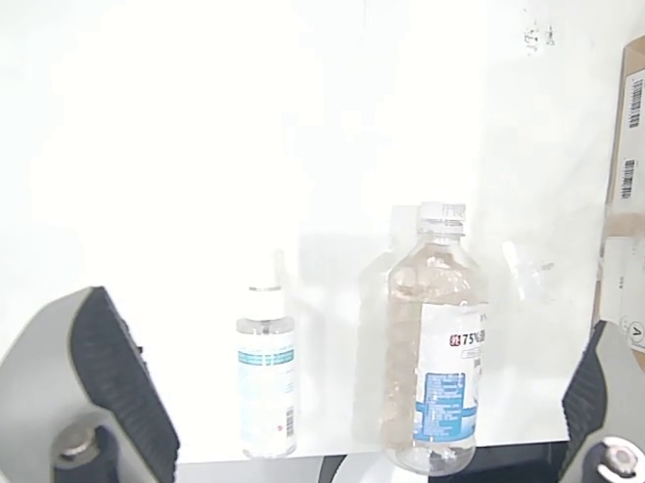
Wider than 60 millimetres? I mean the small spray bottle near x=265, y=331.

No

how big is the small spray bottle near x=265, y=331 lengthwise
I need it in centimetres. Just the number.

13

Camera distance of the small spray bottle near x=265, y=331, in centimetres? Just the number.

30

